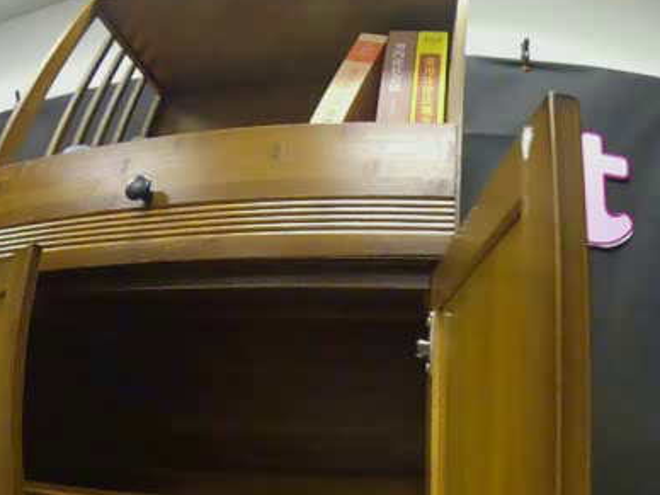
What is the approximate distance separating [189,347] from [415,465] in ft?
1.43

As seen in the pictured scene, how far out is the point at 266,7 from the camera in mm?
849

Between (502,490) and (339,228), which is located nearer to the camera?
(502,490)

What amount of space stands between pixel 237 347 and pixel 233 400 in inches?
3.81

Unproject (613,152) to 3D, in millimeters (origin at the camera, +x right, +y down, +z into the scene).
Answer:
(599, -272, 1084)

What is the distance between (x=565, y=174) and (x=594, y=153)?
1054 mm

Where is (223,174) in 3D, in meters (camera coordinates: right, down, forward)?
(-0.103, -0.082, 0.517)

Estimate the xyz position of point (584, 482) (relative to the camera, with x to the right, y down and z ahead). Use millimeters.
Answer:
(72, 75, 129)

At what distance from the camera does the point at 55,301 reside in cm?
57.3

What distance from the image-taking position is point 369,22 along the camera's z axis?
34.24 inches

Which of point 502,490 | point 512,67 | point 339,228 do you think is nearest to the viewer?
point 502,490

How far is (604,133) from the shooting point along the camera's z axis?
3.651 ft

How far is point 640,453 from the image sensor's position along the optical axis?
2.609ft

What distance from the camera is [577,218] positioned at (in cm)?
16.0

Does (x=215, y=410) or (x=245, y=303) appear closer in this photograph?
(x=245, y=303)

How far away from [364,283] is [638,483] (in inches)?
29.00

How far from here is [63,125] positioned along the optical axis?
2.495ft

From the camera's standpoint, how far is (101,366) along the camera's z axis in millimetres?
865

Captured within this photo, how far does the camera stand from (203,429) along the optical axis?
835 mm

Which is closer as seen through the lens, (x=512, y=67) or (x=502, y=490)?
(x=502, y=490)

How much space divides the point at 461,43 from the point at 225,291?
40.9 cm

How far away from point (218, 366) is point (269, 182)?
0.48m

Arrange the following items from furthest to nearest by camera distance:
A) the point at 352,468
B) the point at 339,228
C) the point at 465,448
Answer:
the point at 352,468
the point at 339,228
the point at 465,448
